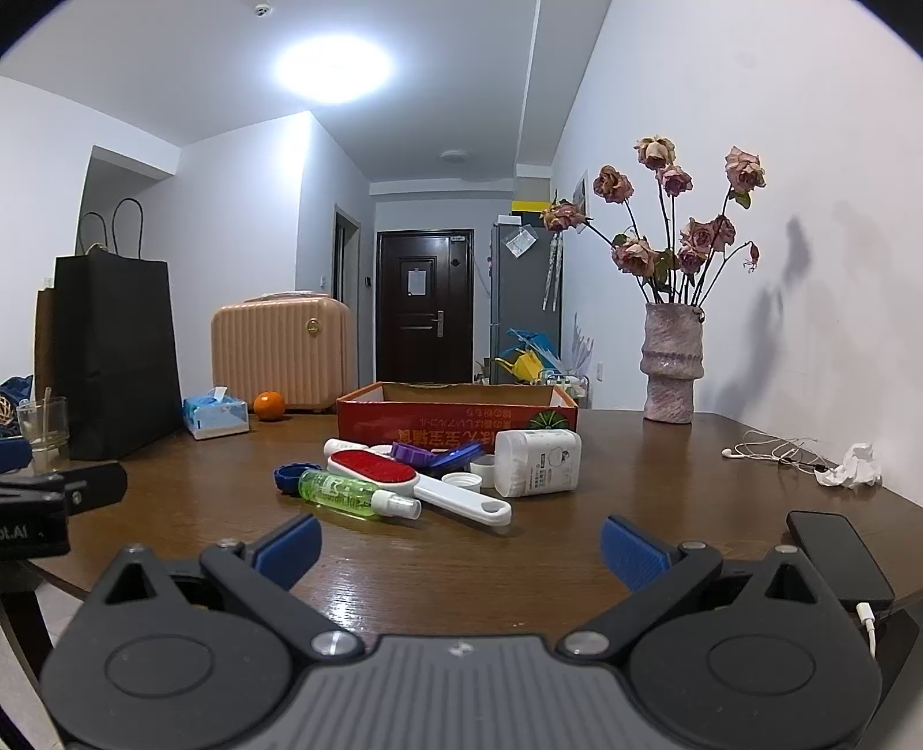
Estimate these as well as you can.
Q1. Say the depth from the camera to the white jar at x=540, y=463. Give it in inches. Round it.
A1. 17 inches from the camera.

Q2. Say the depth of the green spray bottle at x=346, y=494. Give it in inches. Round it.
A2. 15 inches from the camera.

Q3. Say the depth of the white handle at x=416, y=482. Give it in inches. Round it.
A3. 16 inches from the camera.

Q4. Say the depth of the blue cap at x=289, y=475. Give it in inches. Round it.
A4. 17 inches from the camera.

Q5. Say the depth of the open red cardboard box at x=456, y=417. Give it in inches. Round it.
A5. 22 inches from the camera.

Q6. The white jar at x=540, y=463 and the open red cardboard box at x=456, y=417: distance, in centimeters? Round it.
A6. Best guess: 17 centimeters.

